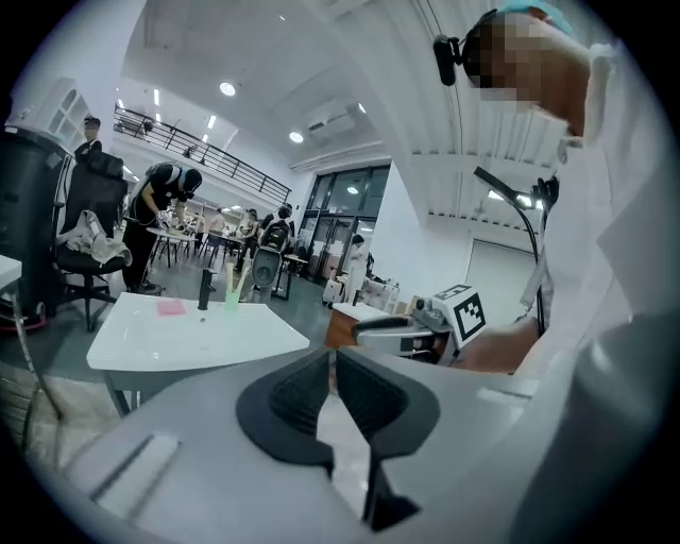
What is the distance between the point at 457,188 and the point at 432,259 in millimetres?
1624

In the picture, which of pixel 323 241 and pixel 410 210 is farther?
pixel 323 241

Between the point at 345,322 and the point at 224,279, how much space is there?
2.442 m

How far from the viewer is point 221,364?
1.176 feet

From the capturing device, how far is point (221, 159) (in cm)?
459.1

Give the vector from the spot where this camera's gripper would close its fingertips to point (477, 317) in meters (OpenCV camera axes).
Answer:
(0.190, 0.014, 0.067)

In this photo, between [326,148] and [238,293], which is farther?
[326,148]

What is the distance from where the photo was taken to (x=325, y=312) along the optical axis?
9.065ft

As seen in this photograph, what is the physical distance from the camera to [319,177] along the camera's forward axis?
21.189 feet

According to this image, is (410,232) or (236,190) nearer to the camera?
(410,232)

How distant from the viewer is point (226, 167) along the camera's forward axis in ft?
15.718

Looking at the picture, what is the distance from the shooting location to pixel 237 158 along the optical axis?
476.8 cm

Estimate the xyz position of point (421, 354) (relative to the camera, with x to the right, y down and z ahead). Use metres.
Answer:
(0.122, 0.122, 0.198)

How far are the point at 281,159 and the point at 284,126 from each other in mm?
1728

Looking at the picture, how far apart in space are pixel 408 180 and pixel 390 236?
1.899 meters

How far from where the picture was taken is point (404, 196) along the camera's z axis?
3844mm

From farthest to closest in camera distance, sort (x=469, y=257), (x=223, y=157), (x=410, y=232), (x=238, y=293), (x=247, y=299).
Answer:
(x=223, y=157)
(x=410, y=232)
(x=469, y=257)
(x=247, y=299)
(x=238, y=293)

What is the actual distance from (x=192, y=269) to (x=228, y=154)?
4.922 meters

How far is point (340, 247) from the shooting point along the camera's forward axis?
5.245 meters

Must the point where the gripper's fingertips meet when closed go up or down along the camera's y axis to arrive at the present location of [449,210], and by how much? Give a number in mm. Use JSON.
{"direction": "up", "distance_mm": 1298}

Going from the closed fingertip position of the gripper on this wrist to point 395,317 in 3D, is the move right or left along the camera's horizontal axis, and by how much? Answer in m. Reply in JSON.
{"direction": "right", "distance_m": 0.096}

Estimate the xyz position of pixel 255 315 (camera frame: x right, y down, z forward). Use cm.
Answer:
(-40.1, 22.9, 73.6)

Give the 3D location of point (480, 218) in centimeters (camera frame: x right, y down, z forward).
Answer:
(306.6, -108.3, 263.3)

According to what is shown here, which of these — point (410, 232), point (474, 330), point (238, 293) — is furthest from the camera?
point (410, 232)

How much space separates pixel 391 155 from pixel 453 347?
2.275 metres

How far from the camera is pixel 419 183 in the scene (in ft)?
7.265

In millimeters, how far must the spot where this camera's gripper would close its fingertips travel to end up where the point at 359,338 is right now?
112
